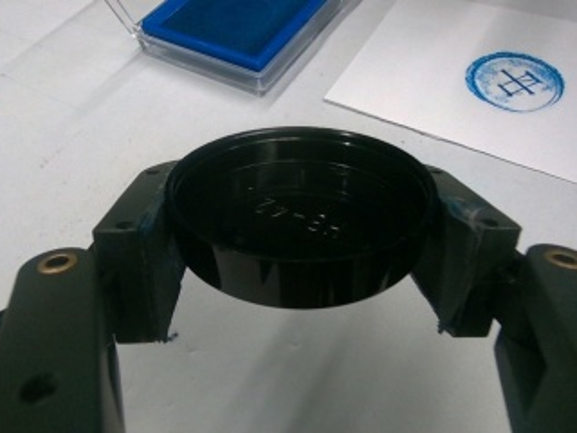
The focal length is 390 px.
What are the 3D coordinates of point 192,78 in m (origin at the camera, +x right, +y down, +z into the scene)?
(-0.053, -0.076, 0.212)

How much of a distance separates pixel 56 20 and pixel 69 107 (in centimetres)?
9.4

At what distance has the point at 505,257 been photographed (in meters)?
0.071

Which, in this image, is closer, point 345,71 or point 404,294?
point 404,294

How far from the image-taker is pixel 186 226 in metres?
0.072

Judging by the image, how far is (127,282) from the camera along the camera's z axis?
71 mm

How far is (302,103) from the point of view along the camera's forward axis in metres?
0.195

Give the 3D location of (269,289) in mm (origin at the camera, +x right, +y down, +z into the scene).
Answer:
(-3, 12, 64)

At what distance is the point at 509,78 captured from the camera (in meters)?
0.192

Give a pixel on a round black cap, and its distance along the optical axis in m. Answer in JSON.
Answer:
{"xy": [300, 215], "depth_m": 0.090}

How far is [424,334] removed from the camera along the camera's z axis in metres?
0.133

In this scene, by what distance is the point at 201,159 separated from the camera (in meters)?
0.086

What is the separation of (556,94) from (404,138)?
0.244 ft

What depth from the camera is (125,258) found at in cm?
6.9

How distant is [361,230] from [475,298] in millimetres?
26

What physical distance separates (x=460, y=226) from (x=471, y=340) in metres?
0.074

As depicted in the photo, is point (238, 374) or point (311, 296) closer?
point (311, 296)

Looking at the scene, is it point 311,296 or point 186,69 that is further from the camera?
point 186,69
